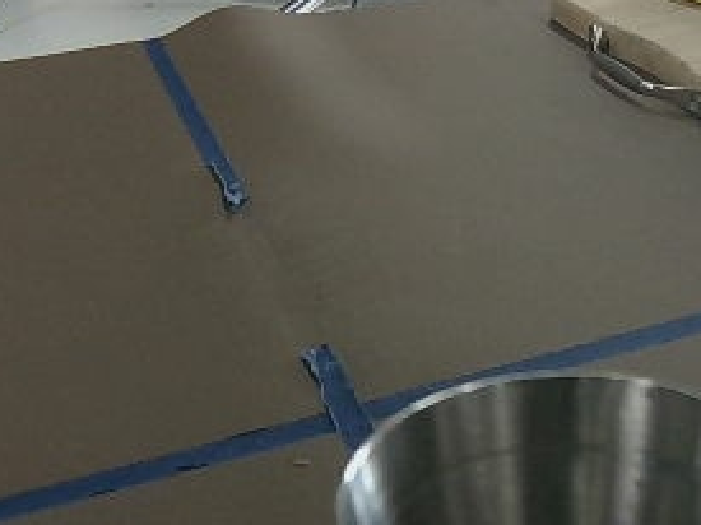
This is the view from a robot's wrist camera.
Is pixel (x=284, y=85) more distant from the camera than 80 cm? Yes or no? no
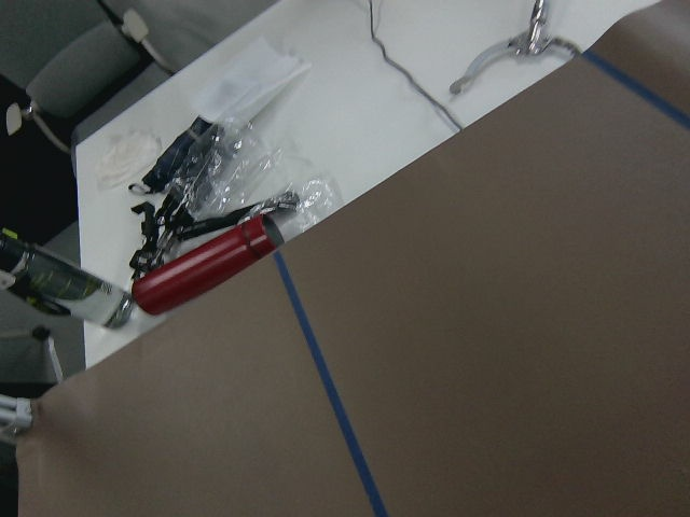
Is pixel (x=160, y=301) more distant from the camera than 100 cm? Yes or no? no
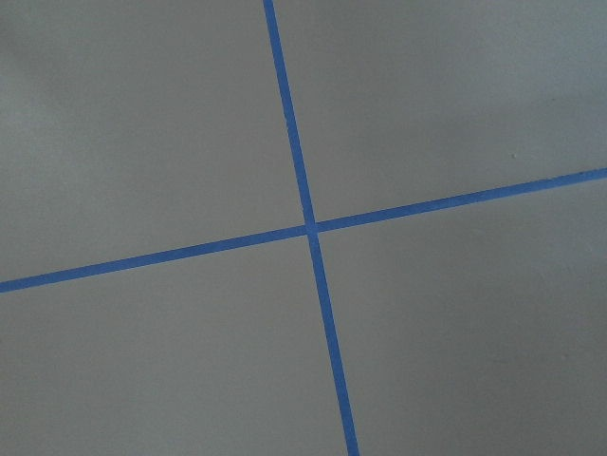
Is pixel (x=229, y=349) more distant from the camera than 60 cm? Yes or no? no
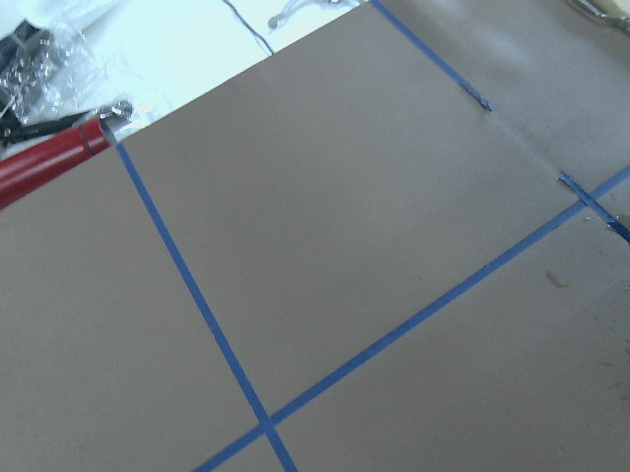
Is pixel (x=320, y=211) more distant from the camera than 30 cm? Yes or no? yes
